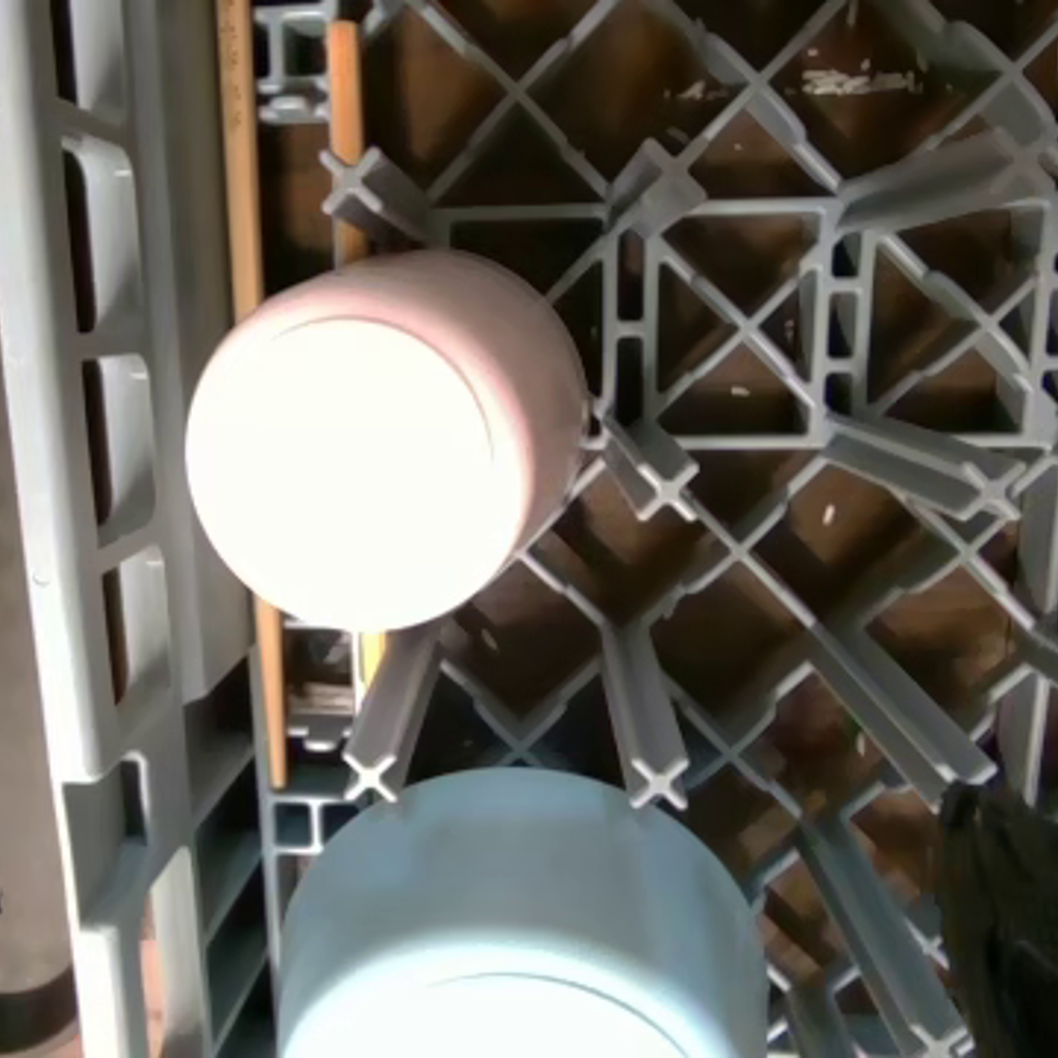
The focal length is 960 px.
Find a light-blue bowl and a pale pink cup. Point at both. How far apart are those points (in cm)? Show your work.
Light-blue bowl: at (509, 912), depth: about 18.7 cm
Pale pink cup: at (377, 436), depth: about 14.7 cm
Difference across the image: about 9.3 cm
Depth difference = 18.7 - 14.7 = 4.0 cm
Straight-line distance = sqrt(difference across the image^2 + depth difference^2) = sqrt(9.3^2 + 4.0^2) = 10.1 cm
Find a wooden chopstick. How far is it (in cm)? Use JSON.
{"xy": [342, 107], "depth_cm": 21.9}
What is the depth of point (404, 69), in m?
0.234
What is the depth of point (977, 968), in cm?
8.1
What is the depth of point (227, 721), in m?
0.252
